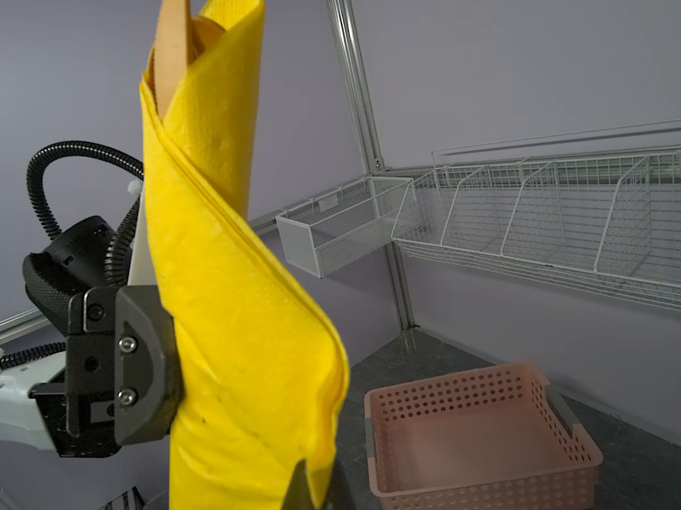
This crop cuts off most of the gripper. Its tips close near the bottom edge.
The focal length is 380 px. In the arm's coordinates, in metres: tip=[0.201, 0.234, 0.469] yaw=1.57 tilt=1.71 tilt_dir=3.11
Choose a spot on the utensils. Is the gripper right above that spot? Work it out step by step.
Utensils: pixel (174, 40)
Spot straight below the gripper: below the image
Gap right in the image: about -0.013 m
Gap up in the image: about 0.056 m
Image right, in the arm's axes = (cos(yaw), sin(yaw)) = (cos(1.57), sin(1.57)) = (0.001, 1.000)
Image up, in the arm's axes = (-sin(yaw), cos(yaw)) = (-1.000, 0.001)
Move = gap right * image right + gap up * image up = -0.013 * (0.001, 1.000) + 0.056 * (-1.000, 0.001) = (-0.056, -0.013) m
Goal = tip + move = (0.201, 0.234) + (-0.056, -0.013) = (0.145, 0.221) m
Distance to move = sqrt((-0.056)^2 + (-0.013)^2) = 0.057 m
Lined up (within 0.02 m)? 0.057 >= 0.02, so no
